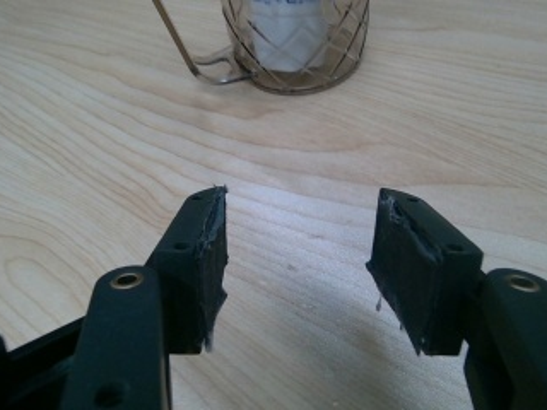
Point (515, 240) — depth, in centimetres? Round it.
About 13 centimetres.
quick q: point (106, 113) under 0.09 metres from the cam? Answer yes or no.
No
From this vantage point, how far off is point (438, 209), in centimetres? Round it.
Around 14 centimetres.
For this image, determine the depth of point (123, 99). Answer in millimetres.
Maybe 212 millimetres.
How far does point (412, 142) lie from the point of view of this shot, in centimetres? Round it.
It's 16 centimetres away.
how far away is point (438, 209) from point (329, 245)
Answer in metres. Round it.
That's roughly 0.04 metres.
